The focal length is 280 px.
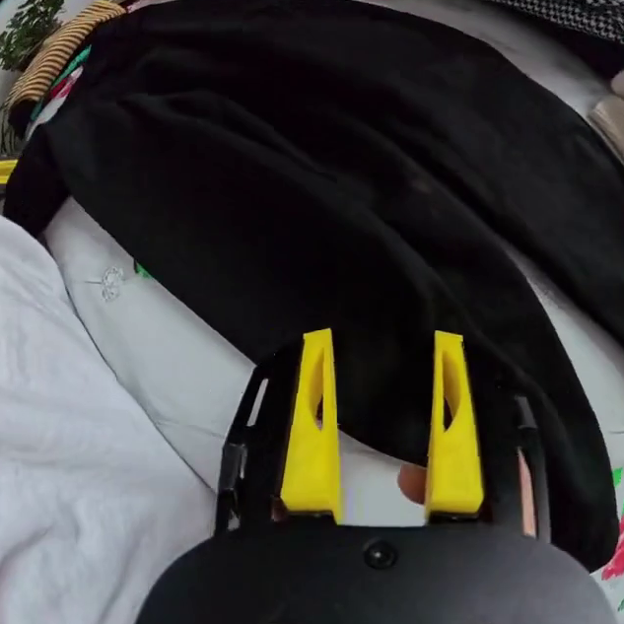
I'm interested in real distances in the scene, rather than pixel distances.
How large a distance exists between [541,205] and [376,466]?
0.779 ft

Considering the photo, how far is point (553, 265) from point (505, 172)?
0.08 meters

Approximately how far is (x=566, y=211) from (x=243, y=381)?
28.6 centimetres

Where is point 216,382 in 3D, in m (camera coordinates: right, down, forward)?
(-0.071, 0.050, 0.195)

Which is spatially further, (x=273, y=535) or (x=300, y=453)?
(x=300, y=453)

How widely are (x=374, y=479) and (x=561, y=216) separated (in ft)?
0.83

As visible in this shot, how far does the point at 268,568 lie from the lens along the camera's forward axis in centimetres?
4.0

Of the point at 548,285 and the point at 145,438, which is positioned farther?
the point at 145,438

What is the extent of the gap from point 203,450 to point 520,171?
33.3 centimetres

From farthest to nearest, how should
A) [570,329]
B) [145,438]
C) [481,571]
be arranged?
[145,438] → [570,329] → [481,571]

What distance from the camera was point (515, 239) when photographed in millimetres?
167

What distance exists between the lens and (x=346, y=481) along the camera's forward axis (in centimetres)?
17.1

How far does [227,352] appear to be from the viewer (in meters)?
0.20

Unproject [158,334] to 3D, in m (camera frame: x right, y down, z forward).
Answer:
(-0.126, 0.015, 0.211)

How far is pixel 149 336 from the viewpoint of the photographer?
0.696 feet

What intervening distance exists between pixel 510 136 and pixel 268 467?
0.908 feet

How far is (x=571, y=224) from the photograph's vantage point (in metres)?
0.15

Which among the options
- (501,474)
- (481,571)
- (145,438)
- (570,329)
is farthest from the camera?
(145,438)

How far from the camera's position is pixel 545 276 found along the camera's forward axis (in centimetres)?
16.3

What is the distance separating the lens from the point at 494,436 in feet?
0.20

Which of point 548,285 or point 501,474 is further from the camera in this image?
point 548,285

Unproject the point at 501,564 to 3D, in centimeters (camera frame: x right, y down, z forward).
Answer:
(3.3, 4.7, 2.9)

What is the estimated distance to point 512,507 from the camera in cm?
4.2
